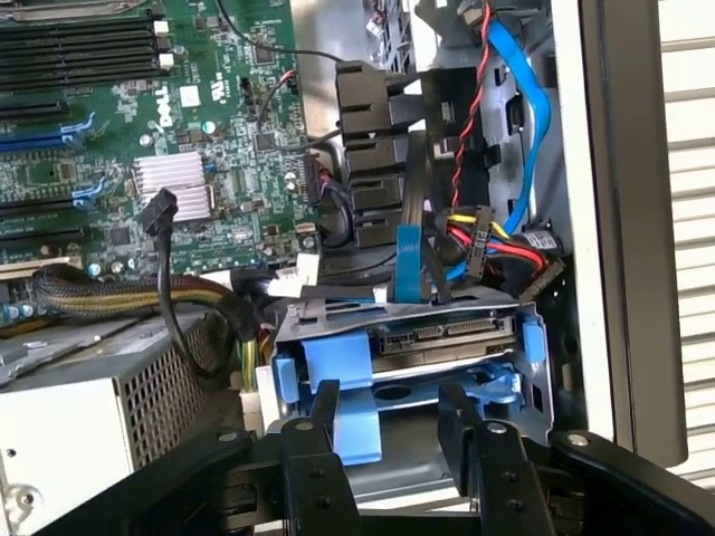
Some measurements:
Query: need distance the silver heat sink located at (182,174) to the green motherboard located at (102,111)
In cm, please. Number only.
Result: 7.0
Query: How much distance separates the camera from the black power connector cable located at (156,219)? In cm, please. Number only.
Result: 23.5
